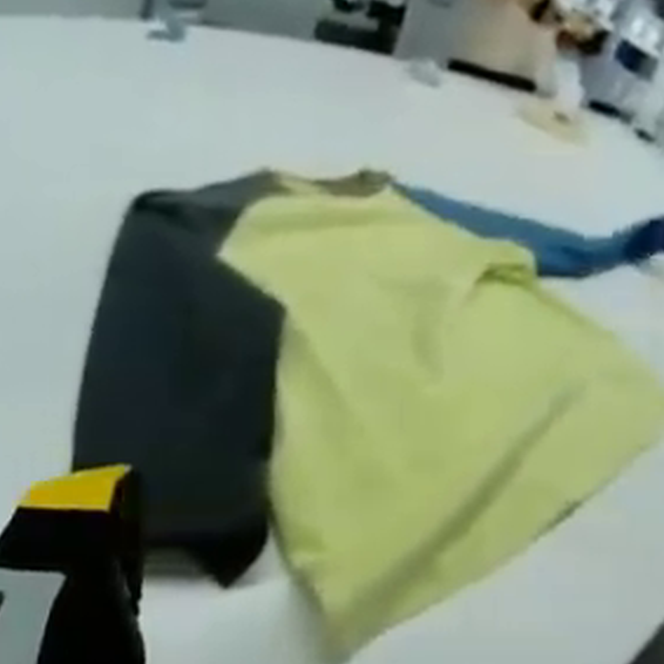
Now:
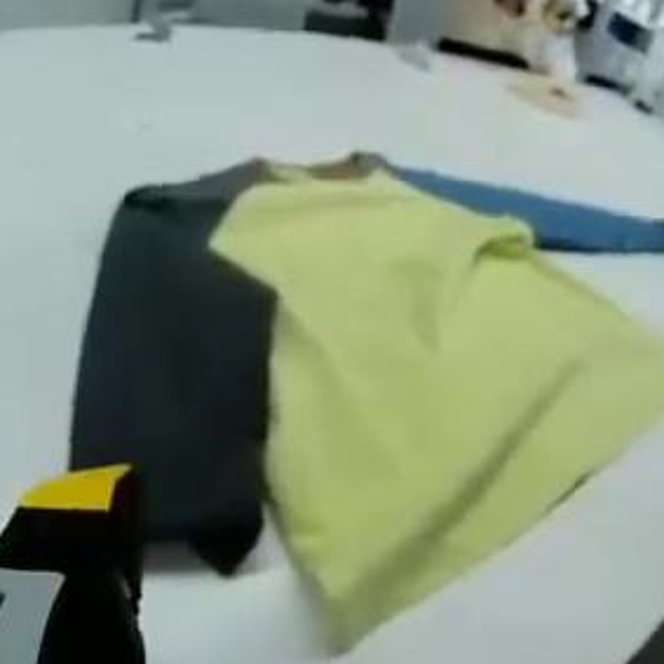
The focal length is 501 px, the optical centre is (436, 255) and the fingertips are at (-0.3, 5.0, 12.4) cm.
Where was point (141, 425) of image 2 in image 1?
[145, 429]
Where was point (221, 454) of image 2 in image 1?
[224, 463]
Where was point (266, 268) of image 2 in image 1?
[273, 281]
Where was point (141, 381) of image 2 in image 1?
[147, 386]
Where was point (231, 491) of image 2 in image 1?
[233, 504]
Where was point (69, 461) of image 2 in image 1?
[71, 461]
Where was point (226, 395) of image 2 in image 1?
[230, 404]
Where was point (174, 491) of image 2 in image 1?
[176, 496]
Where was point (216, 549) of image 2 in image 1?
[217, 559]
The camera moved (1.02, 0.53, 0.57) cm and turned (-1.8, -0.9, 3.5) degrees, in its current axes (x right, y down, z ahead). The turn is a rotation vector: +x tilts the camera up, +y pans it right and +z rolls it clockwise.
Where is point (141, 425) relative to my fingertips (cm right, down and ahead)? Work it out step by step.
Match in image 1: (145, 429)
Lens distortion: too large to triangulate
Depth by eye ~ 19.6 cm
Right of the camera ~ -13.9 cm
Down from the camera ~ 8.0 cm
From the fingertips = (right, down, depth) - fingertips = (-13.9, 8.0, 19.6) - (-0.3, 5.0, 12.4) = (-13.6, 3.0, 7.2) cm
Would the fingertips close on that exact spot? no
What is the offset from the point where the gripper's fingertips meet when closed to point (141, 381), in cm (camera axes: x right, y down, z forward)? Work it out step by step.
Match in image 1: (147, 386)
Lens distortion: too large to triangulate
Depth by eye ~ 21.7 cm
Right of the camera ~ -15.0 cm
Down from the camera ~ 6.4 cm
From the fingertips = (right, down, depth) - fingertips = (-15.0, 6.4, 21.7) - (-0.3, 5.0, 12.4) = (-14.7, 1.4, 9.3) cm
Would the fingertips close on that exact spot? no
